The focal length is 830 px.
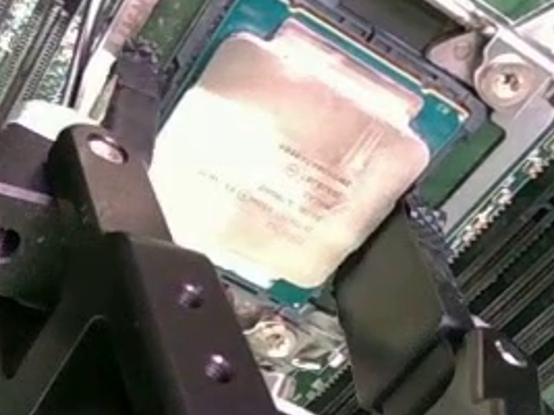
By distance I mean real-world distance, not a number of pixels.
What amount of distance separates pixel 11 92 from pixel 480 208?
9.0 cm

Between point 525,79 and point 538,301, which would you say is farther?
point 538,301

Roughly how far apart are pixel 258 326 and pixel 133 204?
77 mm

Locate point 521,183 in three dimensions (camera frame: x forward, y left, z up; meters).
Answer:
(0.160, -0.046, 0.004)

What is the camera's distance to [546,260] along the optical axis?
16.8 centimetres

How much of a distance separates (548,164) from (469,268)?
1.01 inches

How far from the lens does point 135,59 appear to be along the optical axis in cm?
13.8

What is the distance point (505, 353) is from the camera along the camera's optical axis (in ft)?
0.383

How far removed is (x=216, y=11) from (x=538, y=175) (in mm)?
68

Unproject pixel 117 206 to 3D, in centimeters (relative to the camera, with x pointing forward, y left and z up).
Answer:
(9.7, 1.9, 0.0)

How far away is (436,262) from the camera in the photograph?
13.8 cm

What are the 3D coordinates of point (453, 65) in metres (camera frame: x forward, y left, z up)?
(0.144, -0.030, 0.024)

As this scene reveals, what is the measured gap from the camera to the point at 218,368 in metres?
0.078

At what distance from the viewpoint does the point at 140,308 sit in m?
0.079

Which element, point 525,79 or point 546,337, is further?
point 546,337

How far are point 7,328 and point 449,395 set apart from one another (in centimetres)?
6.1

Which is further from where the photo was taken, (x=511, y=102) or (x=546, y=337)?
(x=546, y=337)

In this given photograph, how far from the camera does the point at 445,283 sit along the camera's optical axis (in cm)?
13.4

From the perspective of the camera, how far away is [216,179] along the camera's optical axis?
0.148 metres

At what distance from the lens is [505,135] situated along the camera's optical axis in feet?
0.501

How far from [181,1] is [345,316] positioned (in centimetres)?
6.2
